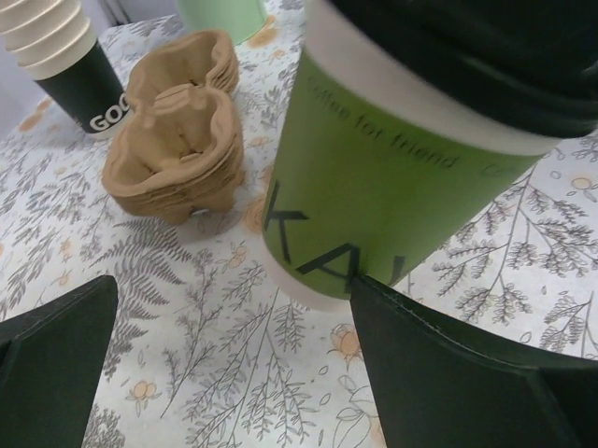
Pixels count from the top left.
The horizontal direction the top lid must move in the image to reach the brown pulp cup carrier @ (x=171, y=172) is left.
the top lid is the destination; in depth from the camera, the brown pulp cup carrier goes closer
